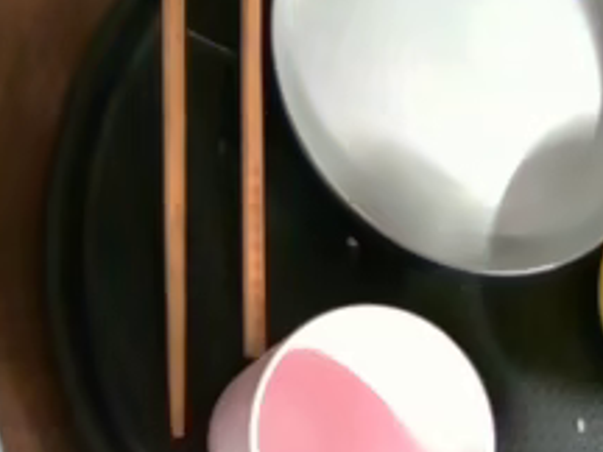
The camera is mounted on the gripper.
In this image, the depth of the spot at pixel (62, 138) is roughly 32.8 centimetres.
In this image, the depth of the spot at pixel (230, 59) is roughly 36.8 centimetres.
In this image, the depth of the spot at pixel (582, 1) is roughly 42.7 centimetres.
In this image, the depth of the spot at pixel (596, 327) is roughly 40.0 centimetres.
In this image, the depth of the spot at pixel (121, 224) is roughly 33.7 centimetres.
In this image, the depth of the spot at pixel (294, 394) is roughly 32.4 centimetres.
